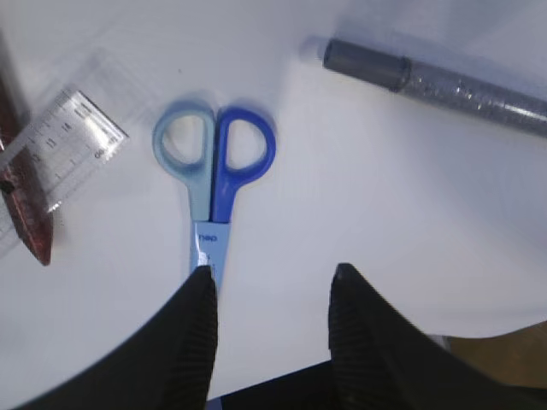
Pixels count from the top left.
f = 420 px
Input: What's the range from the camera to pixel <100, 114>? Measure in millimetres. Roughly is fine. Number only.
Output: 166
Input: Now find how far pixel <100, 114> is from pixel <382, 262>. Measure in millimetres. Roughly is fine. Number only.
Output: 155
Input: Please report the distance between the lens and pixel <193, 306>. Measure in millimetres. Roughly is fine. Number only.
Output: 92
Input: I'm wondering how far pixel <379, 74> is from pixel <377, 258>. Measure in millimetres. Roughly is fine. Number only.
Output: 101
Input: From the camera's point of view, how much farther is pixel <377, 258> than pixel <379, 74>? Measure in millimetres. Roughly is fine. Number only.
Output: 58
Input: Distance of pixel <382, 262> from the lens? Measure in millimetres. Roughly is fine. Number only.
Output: 225
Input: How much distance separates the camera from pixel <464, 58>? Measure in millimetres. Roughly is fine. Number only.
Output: 175
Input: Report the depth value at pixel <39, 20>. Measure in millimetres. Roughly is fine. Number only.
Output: 162
